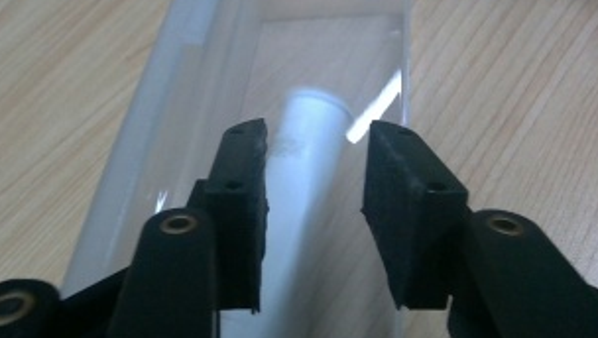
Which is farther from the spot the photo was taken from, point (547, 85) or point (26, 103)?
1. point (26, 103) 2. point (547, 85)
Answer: 1. point (26, 103)
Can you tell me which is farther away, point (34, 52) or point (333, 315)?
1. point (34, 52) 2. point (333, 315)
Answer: 1. point (34, 52)
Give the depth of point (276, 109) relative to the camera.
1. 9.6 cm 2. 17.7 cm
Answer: 2. 17.7 cm
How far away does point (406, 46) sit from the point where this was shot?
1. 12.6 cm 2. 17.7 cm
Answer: 2. 17.7 cm
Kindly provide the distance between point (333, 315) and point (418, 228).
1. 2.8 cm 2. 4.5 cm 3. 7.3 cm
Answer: 3. 7.3 cm
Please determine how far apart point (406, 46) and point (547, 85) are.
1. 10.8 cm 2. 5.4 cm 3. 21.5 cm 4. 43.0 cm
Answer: 2. 5.4 cm
